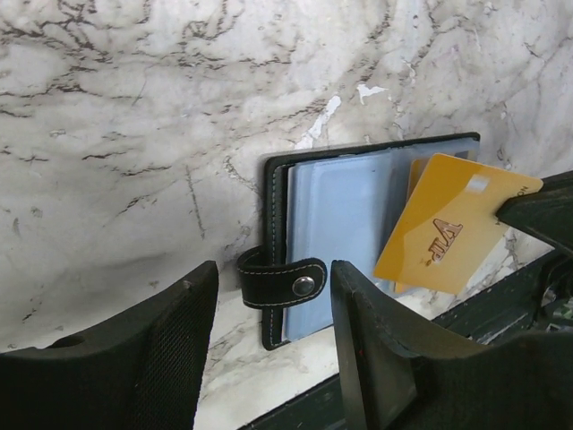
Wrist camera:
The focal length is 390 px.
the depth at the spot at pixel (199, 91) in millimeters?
144
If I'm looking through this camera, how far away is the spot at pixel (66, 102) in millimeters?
122
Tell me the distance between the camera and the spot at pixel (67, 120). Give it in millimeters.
124
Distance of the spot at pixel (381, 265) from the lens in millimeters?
218
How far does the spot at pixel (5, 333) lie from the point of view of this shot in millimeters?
134
